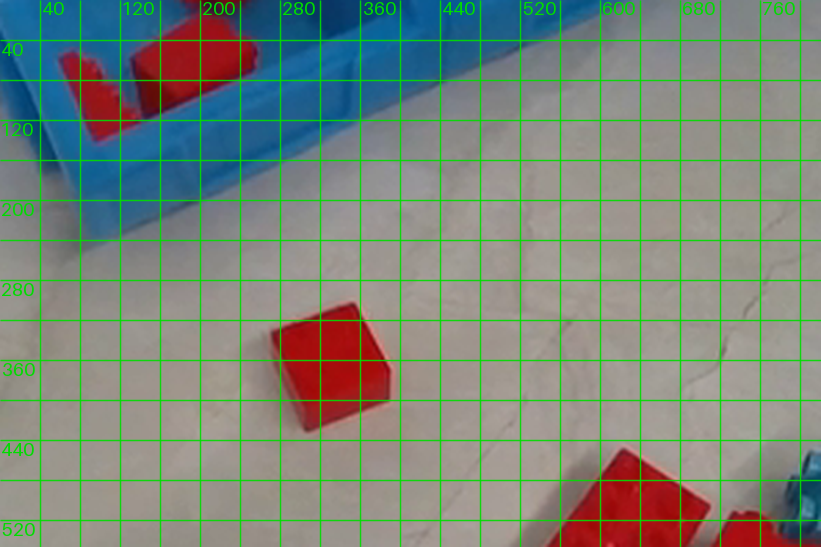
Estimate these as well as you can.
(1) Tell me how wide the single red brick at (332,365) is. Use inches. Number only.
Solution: 1.3
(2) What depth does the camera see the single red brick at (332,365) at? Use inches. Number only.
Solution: 14.0
